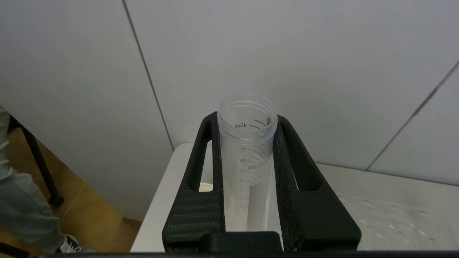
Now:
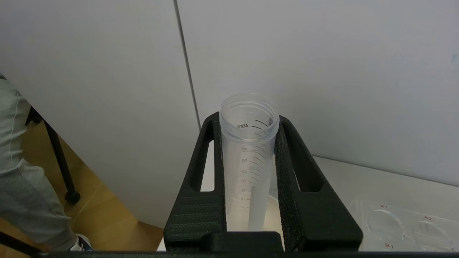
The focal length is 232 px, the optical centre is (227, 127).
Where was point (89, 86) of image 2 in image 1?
[78, 106]
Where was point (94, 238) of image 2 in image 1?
[80, 236]
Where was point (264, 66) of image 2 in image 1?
[212, 95]
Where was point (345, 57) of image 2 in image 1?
[263, 91]
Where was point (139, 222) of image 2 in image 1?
[124, 218]
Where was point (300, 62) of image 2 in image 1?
[235, 93]
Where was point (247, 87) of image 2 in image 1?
[203, 108]
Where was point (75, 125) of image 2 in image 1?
[64, 136]
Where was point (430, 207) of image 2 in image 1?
[332, 186]
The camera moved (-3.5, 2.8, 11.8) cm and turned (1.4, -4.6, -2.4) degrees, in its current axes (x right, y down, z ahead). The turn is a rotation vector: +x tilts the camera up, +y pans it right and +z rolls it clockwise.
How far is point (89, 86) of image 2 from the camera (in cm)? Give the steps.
Same point in image 1: (78, 106)
Lens distortion: small
Without the rotation = (78, 106) rotated by (-1.4, 4.6, 2.4) degrees = (104, 107)
Shift in y = 107 − 86 = 21 px
Pixels from centre = 107 − 127 = -20 px
Depth = (focal length × move down − pixels from centre × move ahead) ÷ shift = (232 × 2.8 − (-20) × 11.8) ÷ 21 = (649.6 − (-236)) ÷ 21 = 885.6 ÷ 21 = 42.2 cm
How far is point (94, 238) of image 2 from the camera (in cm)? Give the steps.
Same point in image 1: (80, 236)
Lens distortion: small
Without the rotation = (80, 236) rotated by (-1.4, 4.6, 2.4) degrees = (99, 232)
Shift in y = 232 − 238 = -6 px, too small to triangulate
Estimated depth ≈ 114.3 cm
